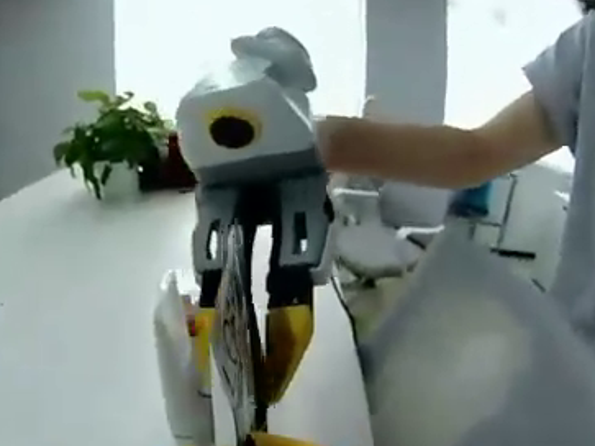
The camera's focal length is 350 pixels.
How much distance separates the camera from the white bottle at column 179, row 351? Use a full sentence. The white bottle at column 179, row 351 sits 8.8 inches from the camera.
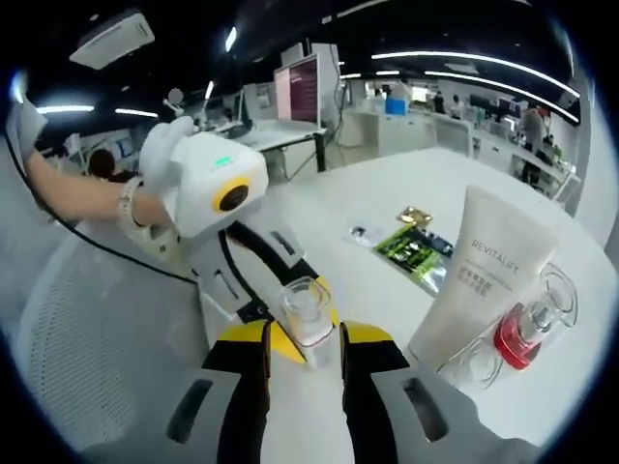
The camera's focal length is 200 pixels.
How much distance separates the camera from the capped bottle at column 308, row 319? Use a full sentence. The capped bottle at column 308, row 319 sits 5.2 inches from the camera.
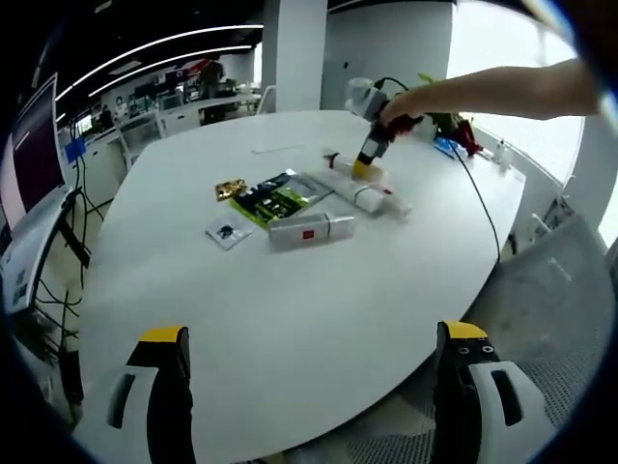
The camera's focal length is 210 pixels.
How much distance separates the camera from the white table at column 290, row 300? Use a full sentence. The white table at column 290, row 300 sits 8.6 inches from the camera.
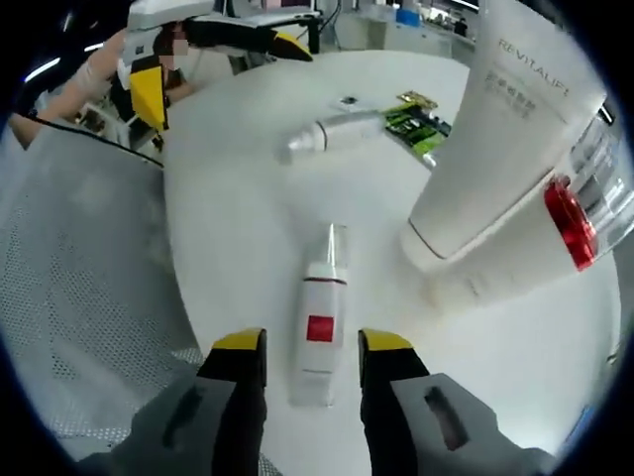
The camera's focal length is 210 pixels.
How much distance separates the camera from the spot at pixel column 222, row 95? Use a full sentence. The spot at pixel column 222, row 95 sits 12.3 inches from the camera.
